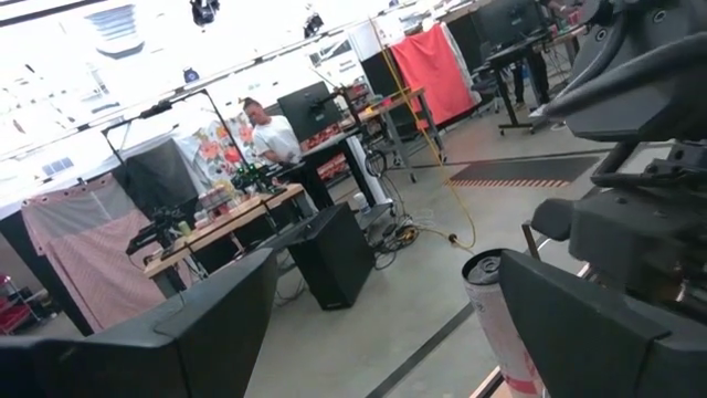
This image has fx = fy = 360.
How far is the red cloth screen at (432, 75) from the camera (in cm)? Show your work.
Physical size ≈ 137.9 cm
Endpoints: (415, 35), (452, 119)
Size in pixels = √((452 - 415)² + (119 - 35)²) = 92 px
Depth = focal length · physical size / size in pixels = 360 · 137.9 / 92 = 539.6 cm
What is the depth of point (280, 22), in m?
4.745
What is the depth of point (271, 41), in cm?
473.5
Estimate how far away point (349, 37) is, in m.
5.127
